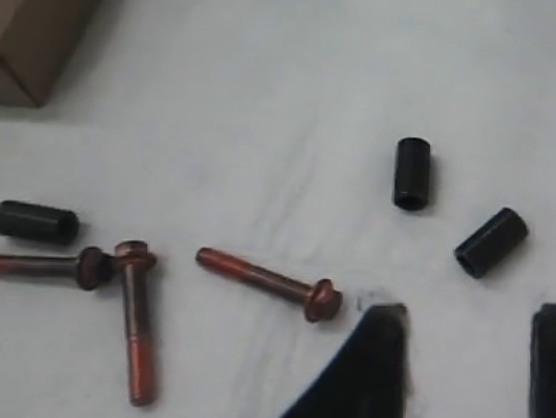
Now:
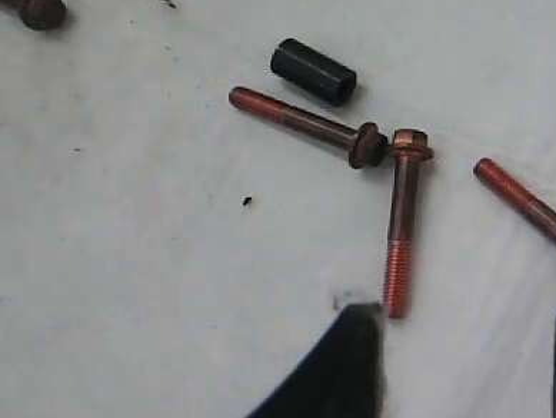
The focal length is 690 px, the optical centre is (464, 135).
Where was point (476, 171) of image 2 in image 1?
[198, 260]
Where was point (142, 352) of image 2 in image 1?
out of view
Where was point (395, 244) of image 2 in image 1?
[133, 339]
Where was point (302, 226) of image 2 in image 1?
[45, 357]
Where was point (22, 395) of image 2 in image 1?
out of view
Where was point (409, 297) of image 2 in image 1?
[157, 381]
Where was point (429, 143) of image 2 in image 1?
[150, 250]
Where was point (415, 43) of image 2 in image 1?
[129, 176]
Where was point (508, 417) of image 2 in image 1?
out of view
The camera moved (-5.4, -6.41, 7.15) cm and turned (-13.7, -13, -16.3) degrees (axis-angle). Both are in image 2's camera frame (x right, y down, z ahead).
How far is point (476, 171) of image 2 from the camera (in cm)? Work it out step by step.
In image 1: (198, 260)
Lens distortion: small
Corrected for the turn = (198, 260) rotated by (13.7, 13, 16.3) degrees = (365, 40)
Parallax in y = 40 - 171 = -131 px
Pixels from centre = 40 - 135 = -95 px
Depth = (focal length * move down - pixels from centre * move ahead) / parallax = (690 * (-6.41) - (-95) * 7.15) / (-131) = (-4422.9 - (-679.25)) / (-131) = -3743.65 / (-131) = 28.6 cm
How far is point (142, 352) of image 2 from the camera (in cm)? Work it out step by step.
In image 1: out of view, so can't triangulate
Estimated depth ≈ 27.2 cm
